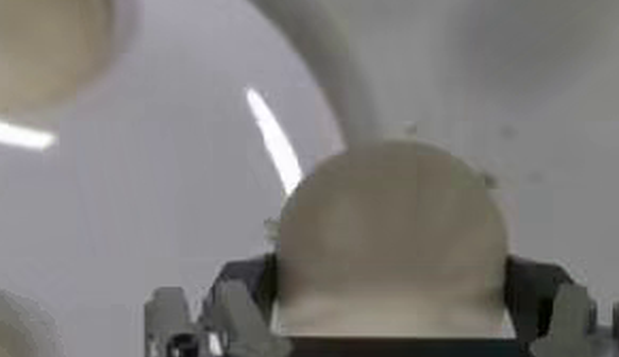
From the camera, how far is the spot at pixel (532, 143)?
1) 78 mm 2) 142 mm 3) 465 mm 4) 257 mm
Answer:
3
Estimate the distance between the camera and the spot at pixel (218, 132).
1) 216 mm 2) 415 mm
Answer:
2
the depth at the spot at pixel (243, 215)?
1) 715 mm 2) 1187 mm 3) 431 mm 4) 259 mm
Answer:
3
